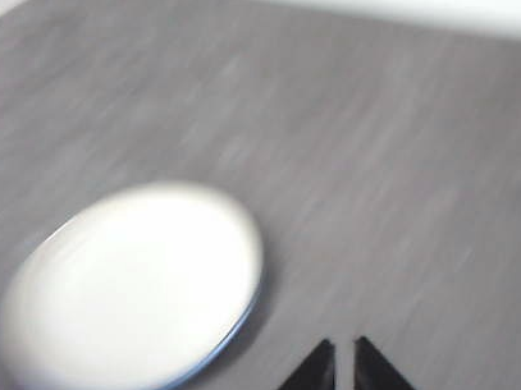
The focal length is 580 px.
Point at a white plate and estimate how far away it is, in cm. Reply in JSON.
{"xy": [133, 293], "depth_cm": 51.3}
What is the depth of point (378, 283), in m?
0.523
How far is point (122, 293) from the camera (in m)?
0.514
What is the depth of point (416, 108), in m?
0.704
